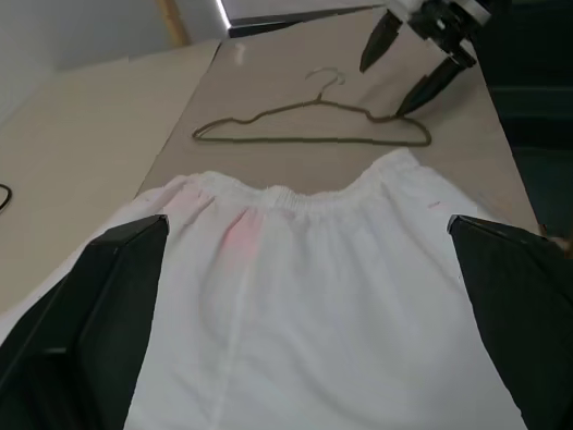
Question: From this vantage point, how far off is point (261,353)? Use centimeters. Roughly is fine. Format: JSON
Answer: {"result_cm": 30}

Question: What's the z-distance of point (136,326) from the camera? Use centimeters. Roughly is fine. Format: JSON
Answer: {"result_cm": 8}

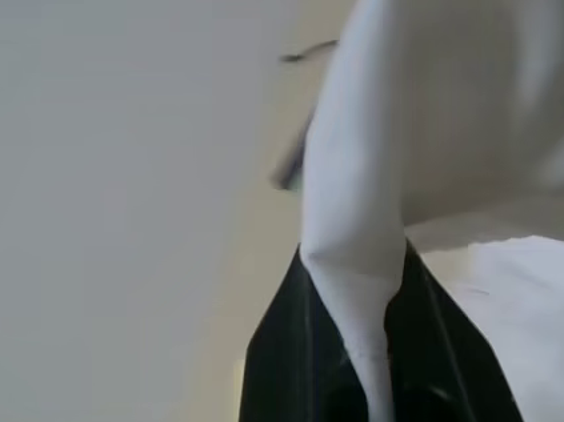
Question: From this vantage point, how far off is point (359,381)? Use centimeters. Roughly is fine. Format: JSON
Answer: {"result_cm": 6}

Question: What's the z-distance of point (334,317) from the camera? Use centimeters. Roughly is fine. Format: JSON
Answer: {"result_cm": 7}

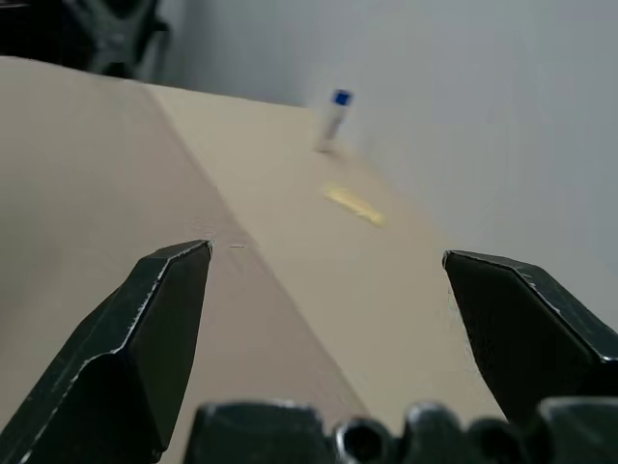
Question: From this vantage point, how far off is point (360,394)? Use centimeters. Roughly is fine. Format: JSON
Answer: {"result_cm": 36}

Question: What's the z-distance of point (358,223) from the camera? Use centimeters. Roughly is fine. Format: JSON
Answer: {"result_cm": 63}

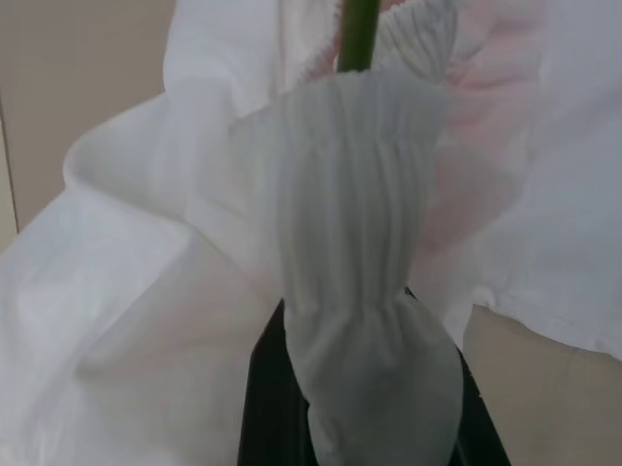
Question: From this vantage point, how far off is point (254,94)? Use centimeters. Roughly is fine. Format: JSON
Answer: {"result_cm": 13}

Question: What's the z-distance of point (271,323) from the camera? Use centimeters. Roughly is fine. Format: JSON
Answer: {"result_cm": 7}

